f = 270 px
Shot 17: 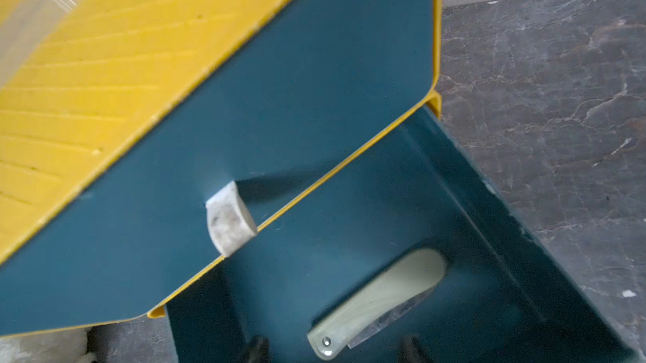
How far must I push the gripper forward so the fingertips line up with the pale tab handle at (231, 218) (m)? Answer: 0.012 metres
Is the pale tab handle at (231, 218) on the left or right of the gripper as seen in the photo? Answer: left
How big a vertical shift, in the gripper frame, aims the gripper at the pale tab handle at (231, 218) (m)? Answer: up: 0.042 metres
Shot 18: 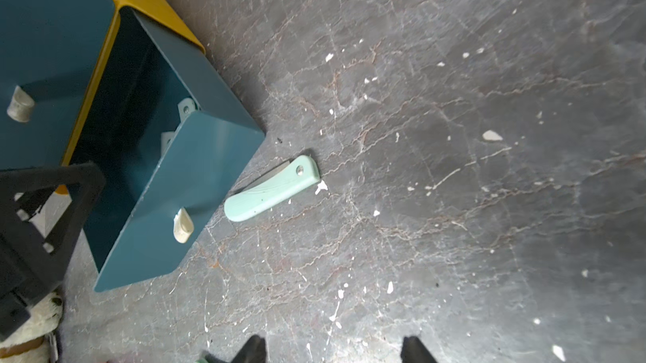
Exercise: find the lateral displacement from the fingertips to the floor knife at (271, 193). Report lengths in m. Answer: left: 0.052 metres
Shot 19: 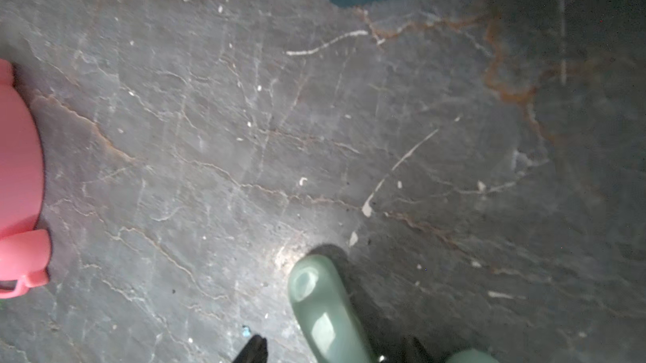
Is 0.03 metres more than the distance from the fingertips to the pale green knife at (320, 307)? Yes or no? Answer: yes
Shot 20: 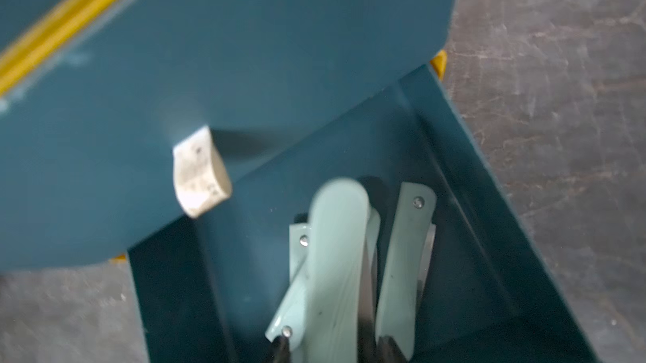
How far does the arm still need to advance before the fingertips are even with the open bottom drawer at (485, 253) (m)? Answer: 0.061 metres
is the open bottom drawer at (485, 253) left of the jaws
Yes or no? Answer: no
